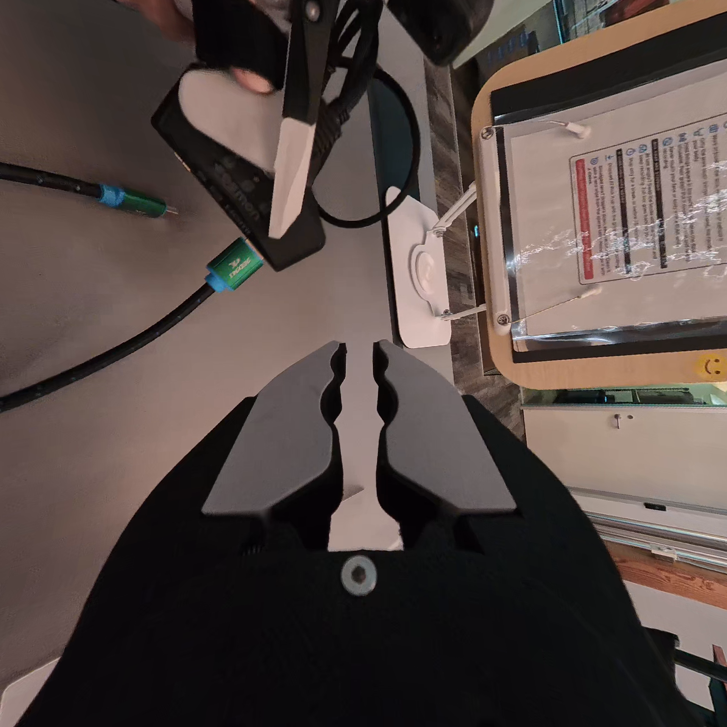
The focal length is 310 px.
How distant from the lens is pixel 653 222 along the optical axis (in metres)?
0.28

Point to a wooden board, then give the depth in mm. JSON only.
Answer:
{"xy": [485, 227], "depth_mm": 324}

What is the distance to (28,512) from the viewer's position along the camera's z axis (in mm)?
151

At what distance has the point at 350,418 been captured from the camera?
33.2cm

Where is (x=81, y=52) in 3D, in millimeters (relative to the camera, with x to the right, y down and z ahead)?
(-164, -181, 178)

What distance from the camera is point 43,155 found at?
16.3 cm

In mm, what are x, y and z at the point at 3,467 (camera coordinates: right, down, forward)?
(-172, 50, 146)

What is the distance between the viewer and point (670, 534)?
334.8 cm

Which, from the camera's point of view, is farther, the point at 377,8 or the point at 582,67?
the point at 582,67

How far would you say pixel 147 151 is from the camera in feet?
0.66

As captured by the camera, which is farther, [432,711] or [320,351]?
[320,351]

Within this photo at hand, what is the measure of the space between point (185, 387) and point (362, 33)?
0.790 ft

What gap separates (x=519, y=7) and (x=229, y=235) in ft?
12.03

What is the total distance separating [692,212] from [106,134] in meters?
0.46

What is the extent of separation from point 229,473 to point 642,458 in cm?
425.7

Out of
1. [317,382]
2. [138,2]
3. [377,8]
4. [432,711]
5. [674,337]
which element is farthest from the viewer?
[674,337]

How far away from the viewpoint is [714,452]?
2.77 metres

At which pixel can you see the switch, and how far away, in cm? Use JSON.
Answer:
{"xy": [244, 204], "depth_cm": 16.8}

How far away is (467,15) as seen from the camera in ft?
0.53
